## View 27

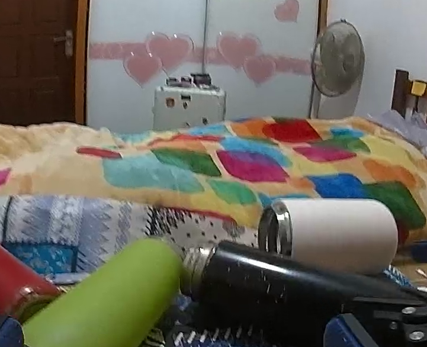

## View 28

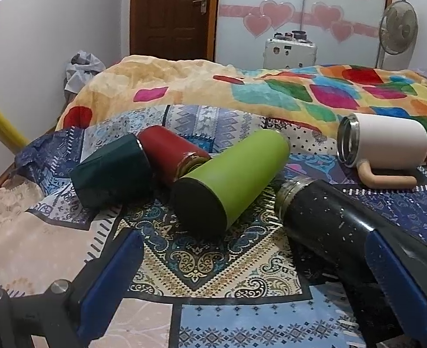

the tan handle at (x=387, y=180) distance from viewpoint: 31 cm
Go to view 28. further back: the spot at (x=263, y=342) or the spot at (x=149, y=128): The spot at (x=149, y=128)
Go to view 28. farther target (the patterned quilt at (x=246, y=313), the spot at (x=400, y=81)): The spot at (x=400, y=81)
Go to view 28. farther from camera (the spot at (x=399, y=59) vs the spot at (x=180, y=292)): The spot at (x=399, y=59)
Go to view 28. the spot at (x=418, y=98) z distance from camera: 79 cm
